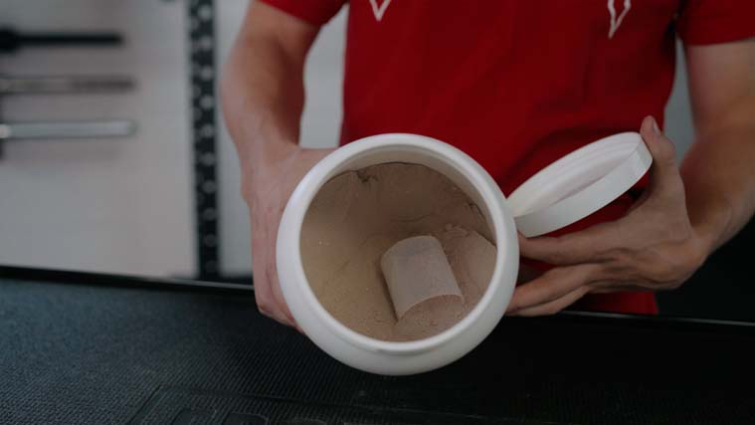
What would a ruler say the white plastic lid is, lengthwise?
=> 4.0 inches
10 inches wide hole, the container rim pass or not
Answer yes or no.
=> yes
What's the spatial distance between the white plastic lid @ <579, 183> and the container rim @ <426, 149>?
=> 5.2 inches
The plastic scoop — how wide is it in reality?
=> 2.2 inches
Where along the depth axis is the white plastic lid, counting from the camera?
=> 26.6 inches
